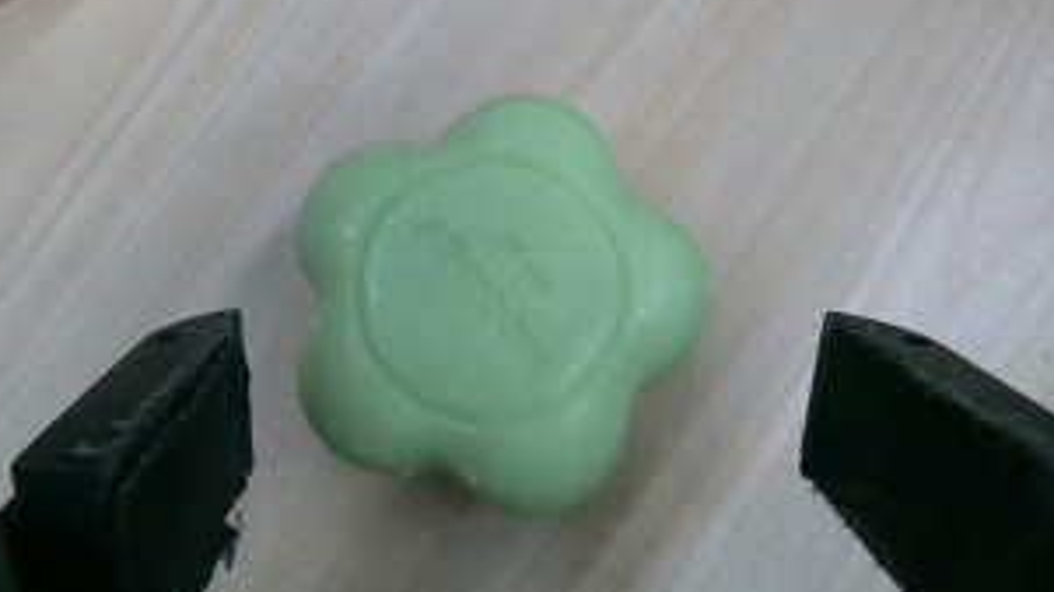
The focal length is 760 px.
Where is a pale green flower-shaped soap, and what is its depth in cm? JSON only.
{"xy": [509, 285], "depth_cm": 10.8}
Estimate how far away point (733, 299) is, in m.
0.14
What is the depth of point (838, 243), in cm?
14.4
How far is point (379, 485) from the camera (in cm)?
14.0
